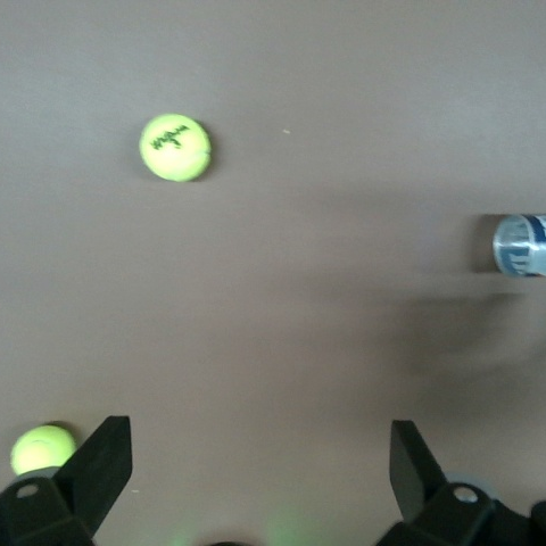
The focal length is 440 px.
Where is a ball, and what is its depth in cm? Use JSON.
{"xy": [175, 148], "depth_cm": 44.1}
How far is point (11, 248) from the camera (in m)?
0.519
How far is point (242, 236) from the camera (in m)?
0.536
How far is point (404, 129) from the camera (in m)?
0.515
